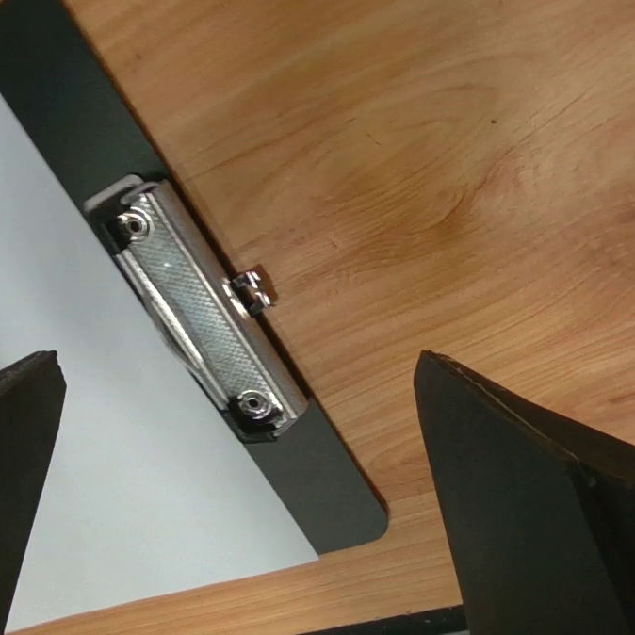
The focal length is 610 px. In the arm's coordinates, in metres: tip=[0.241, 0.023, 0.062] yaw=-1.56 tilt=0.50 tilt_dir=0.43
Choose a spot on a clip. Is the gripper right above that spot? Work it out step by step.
Clip: pixel (199, 302)
Spot straight below the gripper: (270, 288)
Offset right in the image ≈ -0.023 m
Offset up in the image ≈ -0.007 m
Image right, in the arm's axes = (cos(yaw), sin(yaw)) = (cos(-1.56), sin(-1.56)) = (0.011, -1.000)
Image up, in the arm's axes = (-sin(yaw), cos(yaw)) = (1.000, 0.011)
Move = offset right × image right + offset up × image up = -0.023 × (0.011, -1.000) + (-0.007) × (1.000, 0.011) = (-0.007, 0.023) m
New position = tip + move = (0.241, 0.023) + (-0.007, 0.023) = (0.234, 0.046) m
Length of the move = √((-0.007)² + 0.023²) = 0.024 m
Lined up (within 0.02 m)? 0.024 ≥ 0.02, so no
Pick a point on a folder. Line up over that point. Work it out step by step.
Folder: pixel (76, 114)
Spot straight below the gripper: (270, 288)
Offset right in the image ≈ -0.058 m
Offset up in the image ≈ 0.053 m
Image right, in the arm's axes = (cos(yaw), sin(yaw)) = (cos(-1.56), sin(-1.56)) = (0.011, -1.000)
Image up, in the arm's axes = (-sin(yaw), cos(yaw)) = (1.000, 0.011)
Move = offset right × image right + offset up × image up = -0.058 × (0.011, -1.000) + 0.053 × (1.000, 0.011) = (0.052, 0.059) m
New position = tip + move = (0.241, 0.023) + (0.052, 0.059) = (0.293, 0.082) m
Length of the move = √(0.052² + 0.059²) = 0.079 m
Lined up already (within 0.02 m)? 0.079 ≥ 0.02, so no
